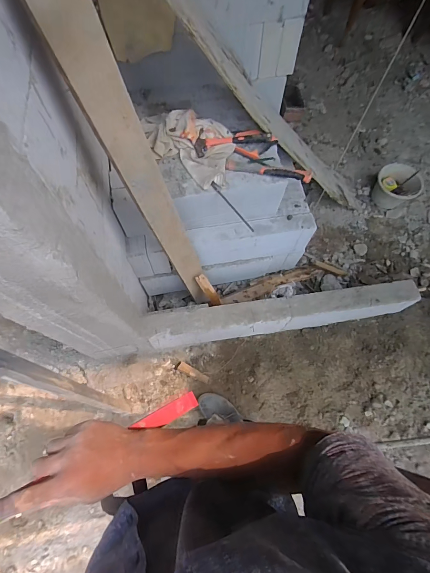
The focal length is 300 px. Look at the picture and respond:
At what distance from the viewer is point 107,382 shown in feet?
4.443

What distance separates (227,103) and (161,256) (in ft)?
2.084

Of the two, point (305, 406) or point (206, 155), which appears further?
point (305, 406)

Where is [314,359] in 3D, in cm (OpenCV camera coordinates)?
(47.8, 34.8, 144.6)

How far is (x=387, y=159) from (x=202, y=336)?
1.651m

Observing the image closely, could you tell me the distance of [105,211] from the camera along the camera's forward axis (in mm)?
923

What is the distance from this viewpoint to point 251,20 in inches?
41.21

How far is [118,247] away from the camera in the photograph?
1049 millimetres

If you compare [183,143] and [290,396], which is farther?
[290,396]

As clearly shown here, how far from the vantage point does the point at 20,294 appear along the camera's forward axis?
0.640 metres

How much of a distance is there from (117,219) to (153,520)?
35.03 inches

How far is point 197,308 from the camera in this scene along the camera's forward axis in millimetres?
1268

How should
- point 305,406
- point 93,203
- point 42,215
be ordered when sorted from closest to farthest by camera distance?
1. point 42,215
2. point 93,203
3. point 305,406

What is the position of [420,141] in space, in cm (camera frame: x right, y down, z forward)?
(141.2, -99.7, 207.4)

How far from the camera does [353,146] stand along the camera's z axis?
79.10 inches

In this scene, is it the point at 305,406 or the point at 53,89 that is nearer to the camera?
the point at 53,89

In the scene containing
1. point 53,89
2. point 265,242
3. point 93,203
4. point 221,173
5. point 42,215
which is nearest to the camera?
point 42,215

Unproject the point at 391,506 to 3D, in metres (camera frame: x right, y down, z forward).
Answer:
(0.134, 0.167, 0.230)

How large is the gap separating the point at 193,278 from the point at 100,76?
771 millimetres

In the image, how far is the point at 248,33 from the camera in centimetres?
107.7

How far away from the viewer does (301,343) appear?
57.68 inches

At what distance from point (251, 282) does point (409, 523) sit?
134.2 cm

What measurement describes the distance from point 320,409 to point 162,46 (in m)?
1.574
